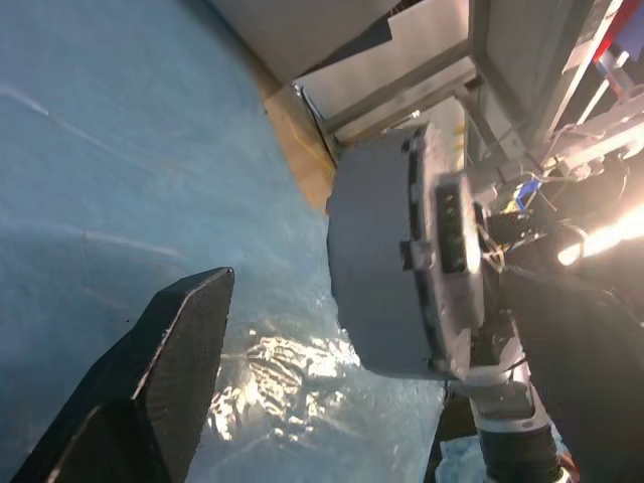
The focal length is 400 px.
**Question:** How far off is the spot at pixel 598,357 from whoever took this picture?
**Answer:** That's 0.07m.

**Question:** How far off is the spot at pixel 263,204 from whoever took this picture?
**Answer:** That's 0.39m.

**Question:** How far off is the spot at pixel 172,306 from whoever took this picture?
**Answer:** That's 0.07m.

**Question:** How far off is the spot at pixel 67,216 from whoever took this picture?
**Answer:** That's 0.16m.

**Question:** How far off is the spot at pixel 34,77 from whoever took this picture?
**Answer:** That's 0.19m.

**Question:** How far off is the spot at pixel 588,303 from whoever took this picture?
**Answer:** That's 0.08m.

